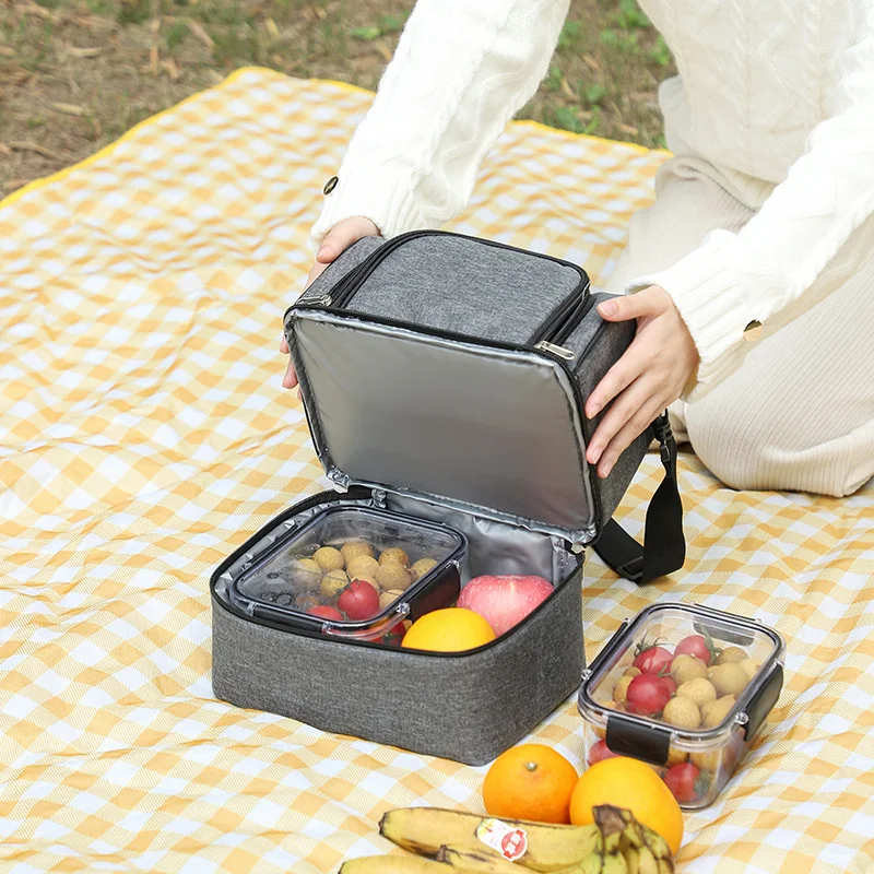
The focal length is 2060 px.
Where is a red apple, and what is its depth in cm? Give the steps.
Location: (504, 599)
Opposite edges: (458, 604), (552, 591)
Span in pixels = sqrt((552 - 458)^2 + (604 - 591)^2) = 95 px
Real span ≈ 6.7 cm
Depth = focal length * real span / span in pixels = 2060 * 6.7 / 95 = 145.3 cm
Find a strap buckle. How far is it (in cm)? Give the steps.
Location: (664, 438)
Opposite edges: (661, 414), (668, 465)
Span in pixels = sqrt((668 - 661)^2 + (465 - 414)^2) = 51 px
Real span ≈ 3.9 cm
Depth = focal length * real span / span in pixels = 2060 * 3.9 / 51 = 157.5 cm
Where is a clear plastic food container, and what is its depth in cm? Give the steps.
Location: (355, 573)
Opposite edges: (228, 590), (464, 559)
Span in pixels = sqrt((464 - 228)^2 + (590 - 559)^2) = 238 px
Real span ≈ 17.1 cm
Depth = focal length * real span / span in pixels = 2060 * 17.1 / 238 = 148.0 cm
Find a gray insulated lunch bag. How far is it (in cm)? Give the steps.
Location: (456, 458)
Opposite edges: (381, 742), (504, 248)
Span in pixels = sqrt((504 - 381)^2 + (742 - 248)^2) = 509 px
Real span ≈ 35.9 cm
Depth = focal length * real span / span in pixels = 2060 * 35.9 / 509 = 145.3 cm
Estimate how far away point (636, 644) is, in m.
1.425
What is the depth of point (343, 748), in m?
1.428
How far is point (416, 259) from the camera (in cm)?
148.7
